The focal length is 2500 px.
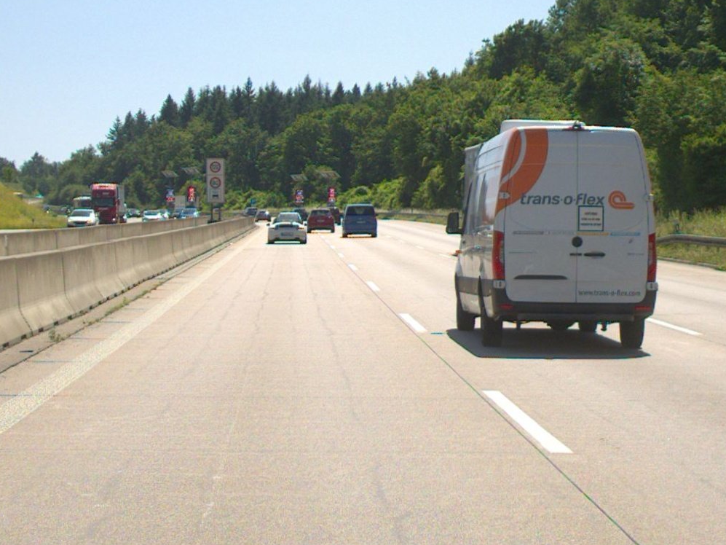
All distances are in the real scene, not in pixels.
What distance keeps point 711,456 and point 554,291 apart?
10.1 metres

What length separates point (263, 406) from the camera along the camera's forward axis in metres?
21.0

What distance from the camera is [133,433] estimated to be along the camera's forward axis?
18.4m

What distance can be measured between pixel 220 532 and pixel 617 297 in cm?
1508

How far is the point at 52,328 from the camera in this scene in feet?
104

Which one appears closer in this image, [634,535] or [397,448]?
[634,535]

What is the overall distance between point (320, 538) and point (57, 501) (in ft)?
6.84

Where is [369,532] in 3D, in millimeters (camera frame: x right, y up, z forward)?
(34, -1333, 12924)

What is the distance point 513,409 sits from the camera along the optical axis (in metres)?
20.7

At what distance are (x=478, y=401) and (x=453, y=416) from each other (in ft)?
5.07

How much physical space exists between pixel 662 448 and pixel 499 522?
4.54 m

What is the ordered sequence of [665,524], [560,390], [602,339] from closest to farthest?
[665,524], [560,390], [602,339]

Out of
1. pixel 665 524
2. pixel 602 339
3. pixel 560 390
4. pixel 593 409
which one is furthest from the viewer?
pixel 602 339

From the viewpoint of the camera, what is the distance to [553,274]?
27349 millimetres

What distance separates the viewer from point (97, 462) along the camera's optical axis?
16.2 meters

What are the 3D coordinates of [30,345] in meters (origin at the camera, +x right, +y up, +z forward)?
(-3.83, -0.84, 28.73)

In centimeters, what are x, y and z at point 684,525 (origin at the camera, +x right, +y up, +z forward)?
(169, -132, 1311)

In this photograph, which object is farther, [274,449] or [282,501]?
[274,449]

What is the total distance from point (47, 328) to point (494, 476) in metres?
16.3

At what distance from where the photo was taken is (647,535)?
42.1ft

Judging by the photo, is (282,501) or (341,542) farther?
(282,501)

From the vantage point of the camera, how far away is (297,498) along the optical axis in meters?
14.3

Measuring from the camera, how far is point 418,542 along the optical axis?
40.7 feet
